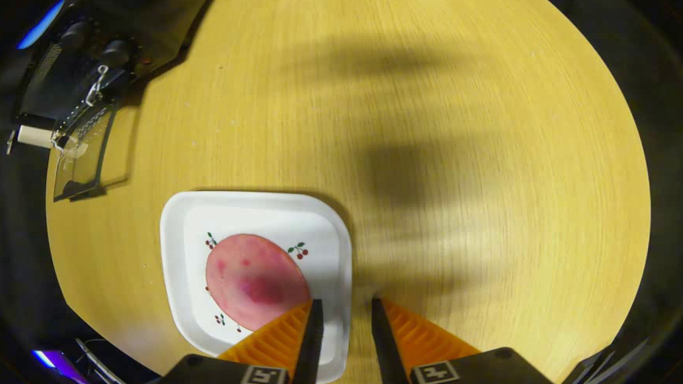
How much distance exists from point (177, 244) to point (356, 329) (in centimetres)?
15.8

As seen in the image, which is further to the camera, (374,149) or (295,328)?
(374,149)

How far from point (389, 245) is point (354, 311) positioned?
0.057 metres

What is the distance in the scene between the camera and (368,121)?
0.156 meters

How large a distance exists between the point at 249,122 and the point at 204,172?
0.190ft

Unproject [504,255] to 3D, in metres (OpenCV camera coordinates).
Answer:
(0.104, 0.047, 0.132)

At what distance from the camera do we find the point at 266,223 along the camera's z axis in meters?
0.161

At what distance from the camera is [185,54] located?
206mm

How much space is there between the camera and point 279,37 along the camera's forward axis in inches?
7.06

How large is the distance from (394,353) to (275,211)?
0.118 m

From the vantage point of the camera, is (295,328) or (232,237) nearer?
(295,328)

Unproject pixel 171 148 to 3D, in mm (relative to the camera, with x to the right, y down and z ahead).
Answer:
(-157, -46, 188)

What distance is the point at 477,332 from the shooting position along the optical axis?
0.420ft

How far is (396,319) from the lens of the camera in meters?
0.115

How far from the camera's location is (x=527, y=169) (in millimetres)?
133

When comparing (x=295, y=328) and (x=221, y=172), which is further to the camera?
(x=221, y=172)

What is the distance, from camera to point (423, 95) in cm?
15.1

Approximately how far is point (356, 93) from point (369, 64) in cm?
3.1

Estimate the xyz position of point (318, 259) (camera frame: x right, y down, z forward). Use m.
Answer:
(-0.015, 0.049, 0.152)

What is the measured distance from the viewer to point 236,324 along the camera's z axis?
158mm

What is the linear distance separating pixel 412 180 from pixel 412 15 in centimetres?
17.0
